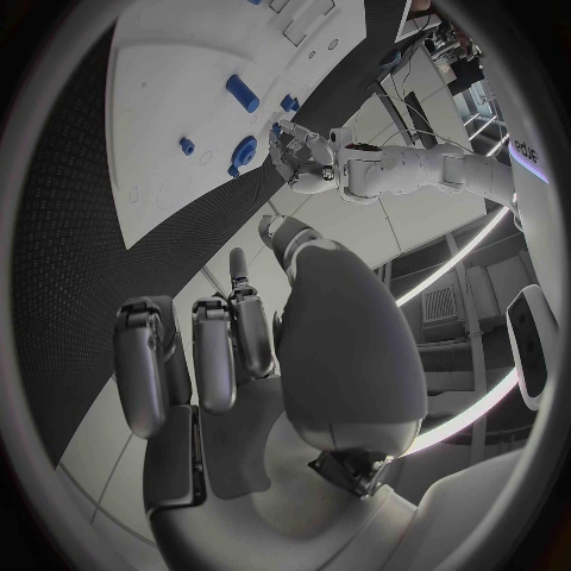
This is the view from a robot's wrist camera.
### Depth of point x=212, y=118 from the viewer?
14.5 centimeters

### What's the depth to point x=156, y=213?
19.7 centimeters

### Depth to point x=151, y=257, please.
28.5 centimeters

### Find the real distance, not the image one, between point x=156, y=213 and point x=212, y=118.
14.3 centimeters

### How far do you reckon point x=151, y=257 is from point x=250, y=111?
31.5 centimeters

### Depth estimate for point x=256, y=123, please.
23.7 centimeters

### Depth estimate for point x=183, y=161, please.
16.8 centimeters

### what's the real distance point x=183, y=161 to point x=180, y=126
5.8 centimeters

